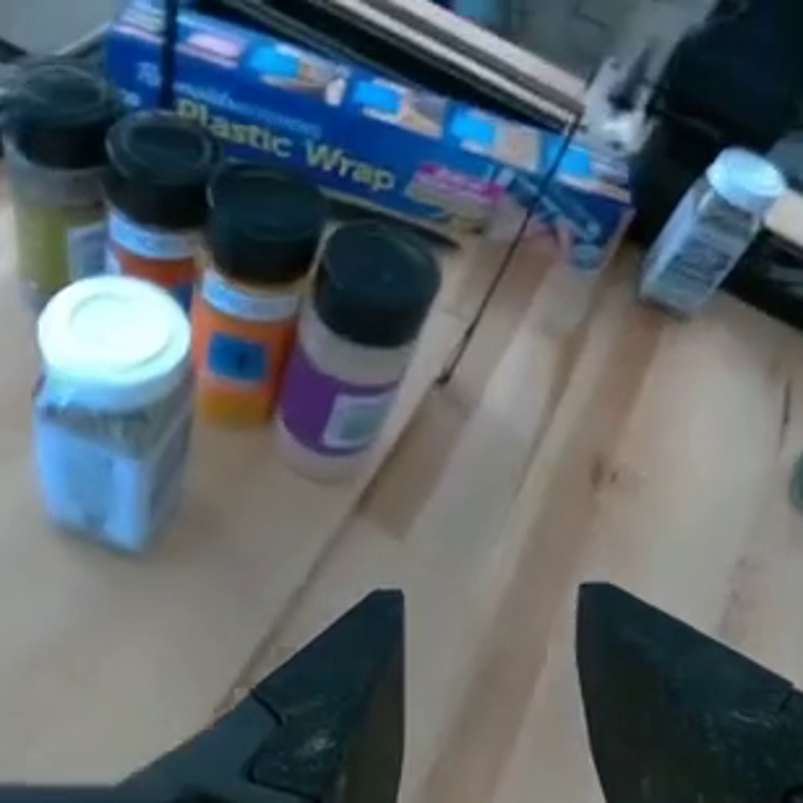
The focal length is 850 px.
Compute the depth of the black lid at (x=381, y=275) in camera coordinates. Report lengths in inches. 12 in
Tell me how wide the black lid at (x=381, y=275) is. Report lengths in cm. 4 cm
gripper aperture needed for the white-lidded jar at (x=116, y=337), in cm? 5 cm
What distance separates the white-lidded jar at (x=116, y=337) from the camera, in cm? 26 cm
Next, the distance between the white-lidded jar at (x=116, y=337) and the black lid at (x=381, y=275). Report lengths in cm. 10 cm
